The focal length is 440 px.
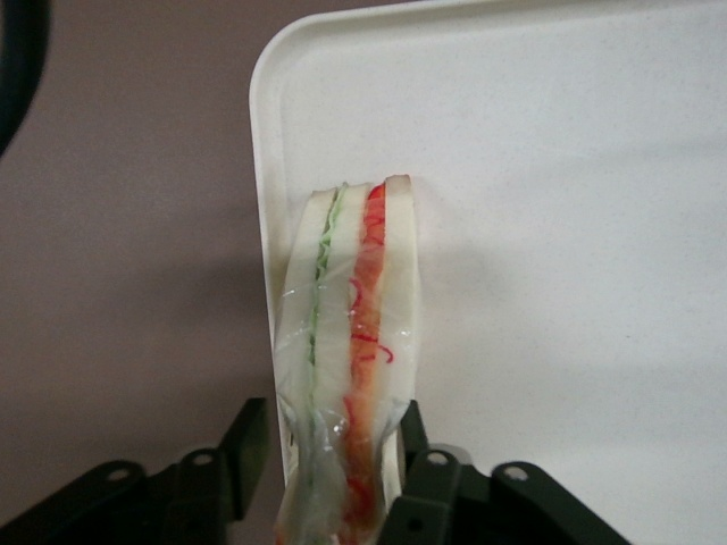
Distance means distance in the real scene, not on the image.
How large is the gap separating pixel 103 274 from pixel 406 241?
16.8 cm

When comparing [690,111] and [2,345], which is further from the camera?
[2,345]

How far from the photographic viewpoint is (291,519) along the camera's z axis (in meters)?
0.130

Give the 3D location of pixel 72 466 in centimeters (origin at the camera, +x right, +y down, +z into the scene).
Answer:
(-17.4, 11.1, 25.9)

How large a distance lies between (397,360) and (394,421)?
0.063 ft

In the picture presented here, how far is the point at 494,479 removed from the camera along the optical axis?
0.106 meters

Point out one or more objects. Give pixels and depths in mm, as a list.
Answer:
- tray (568, 172): 189 mm
- sandwich (347, 340): 146 mm
- counter (126, 227): 227 mm

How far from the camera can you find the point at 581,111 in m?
0.184

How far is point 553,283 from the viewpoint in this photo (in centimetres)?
19.7

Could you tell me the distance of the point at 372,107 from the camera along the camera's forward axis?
0.197 meters

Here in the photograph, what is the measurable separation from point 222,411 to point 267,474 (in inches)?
1.67

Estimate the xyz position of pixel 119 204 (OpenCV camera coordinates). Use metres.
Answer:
(-0.127, -0.038, 0.226)

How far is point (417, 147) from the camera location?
0.197 meters

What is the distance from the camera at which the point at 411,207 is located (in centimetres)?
18.6

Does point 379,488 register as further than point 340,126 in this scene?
No

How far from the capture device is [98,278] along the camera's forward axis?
0.235 metres

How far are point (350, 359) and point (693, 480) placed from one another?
0.180 meters

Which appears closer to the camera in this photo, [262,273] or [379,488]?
[379,488]
